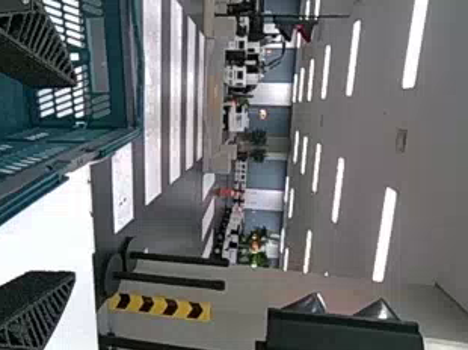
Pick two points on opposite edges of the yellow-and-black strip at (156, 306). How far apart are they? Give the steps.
True size ~ 78.2 cm
Opposite edges: (109, 301), (209, 312)
Size in the image = sqrt((209 - 109)**2 + (312 - 301)**2) = 101 px
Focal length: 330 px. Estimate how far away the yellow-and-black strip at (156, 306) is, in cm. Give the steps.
Distance = focal length * true size / size in the image = 330 * 78.2 / 101 = 255.5 cm
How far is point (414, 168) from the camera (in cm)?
337.4
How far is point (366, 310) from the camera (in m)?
1.745
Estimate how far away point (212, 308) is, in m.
2.439
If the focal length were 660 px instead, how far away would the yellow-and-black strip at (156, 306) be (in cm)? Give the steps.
Distance = focal length * true size / size in the image = 660 * 78.2 / 101 = 511.0 cm
